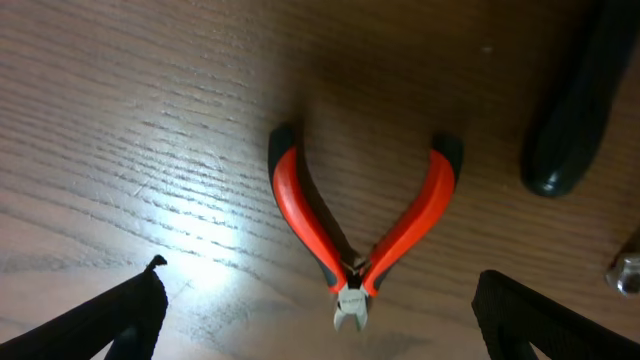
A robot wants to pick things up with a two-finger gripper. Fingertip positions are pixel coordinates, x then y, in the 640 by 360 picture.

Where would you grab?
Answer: [[255, 190], [452, 207]]

